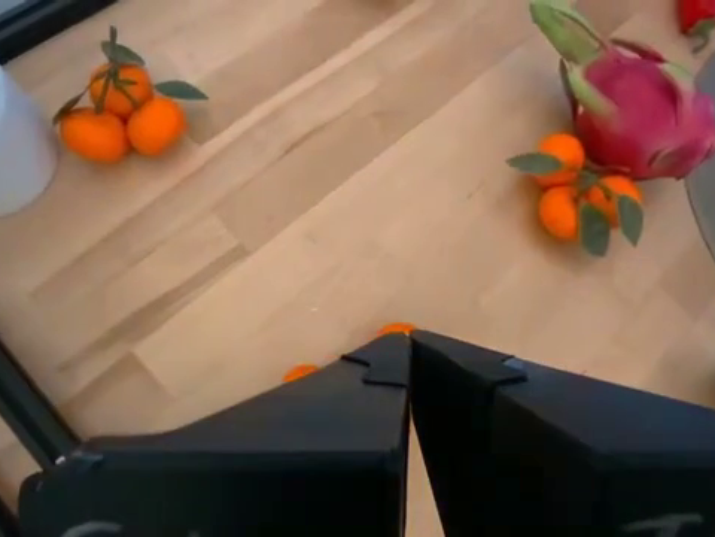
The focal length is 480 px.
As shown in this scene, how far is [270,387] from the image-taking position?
324 mm

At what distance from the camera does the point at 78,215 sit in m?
0.327

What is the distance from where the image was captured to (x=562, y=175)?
0.378 meters

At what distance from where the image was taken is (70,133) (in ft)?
1.040

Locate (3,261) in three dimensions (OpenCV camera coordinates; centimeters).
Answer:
(-23.1, -0.4, 31.1)

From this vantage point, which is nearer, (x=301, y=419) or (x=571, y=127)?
(x=301, y=419)

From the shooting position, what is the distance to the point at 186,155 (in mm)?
352

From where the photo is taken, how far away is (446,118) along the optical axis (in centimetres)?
40.3

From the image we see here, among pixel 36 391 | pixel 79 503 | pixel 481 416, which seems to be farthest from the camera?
pixel 36 391

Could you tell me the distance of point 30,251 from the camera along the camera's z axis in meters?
0.316

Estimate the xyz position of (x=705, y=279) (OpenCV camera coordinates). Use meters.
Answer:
(0.301, 0.010, 0.414)

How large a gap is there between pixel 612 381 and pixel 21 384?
16.21 inches

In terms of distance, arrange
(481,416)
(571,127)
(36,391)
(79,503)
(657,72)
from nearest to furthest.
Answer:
(79,503) → (481,416) → (36,391) → (657,72) → (571,127)

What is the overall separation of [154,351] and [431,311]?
7.66 inches

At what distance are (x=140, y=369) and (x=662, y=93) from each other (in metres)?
0.414

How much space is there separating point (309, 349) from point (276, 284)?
5.2 cm

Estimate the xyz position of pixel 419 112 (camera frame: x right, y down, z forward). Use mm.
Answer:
(51, -128, 399)

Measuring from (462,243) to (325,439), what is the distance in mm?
345

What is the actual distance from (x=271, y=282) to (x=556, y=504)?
302 mm

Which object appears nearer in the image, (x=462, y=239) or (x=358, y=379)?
(x=358, y=379)

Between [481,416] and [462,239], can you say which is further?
[462,239]

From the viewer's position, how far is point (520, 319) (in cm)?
37.1

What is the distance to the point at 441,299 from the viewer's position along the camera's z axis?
1.189 feet
